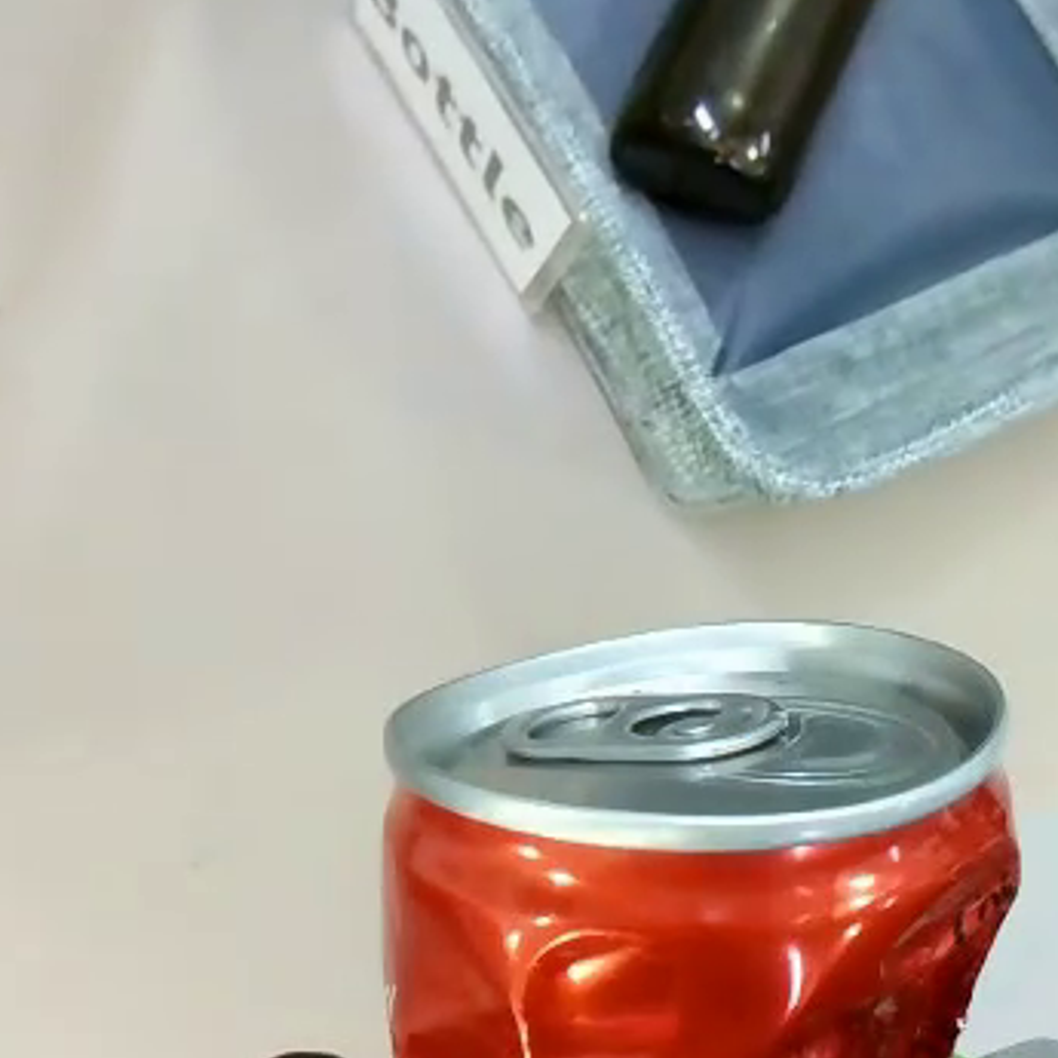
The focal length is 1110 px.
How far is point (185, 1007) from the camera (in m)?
0.356
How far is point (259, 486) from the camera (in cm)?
33.0
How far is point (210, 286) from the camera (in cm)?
31.9
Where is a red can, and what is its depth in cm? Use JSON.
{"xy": [697, 881], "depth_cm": 9.4}
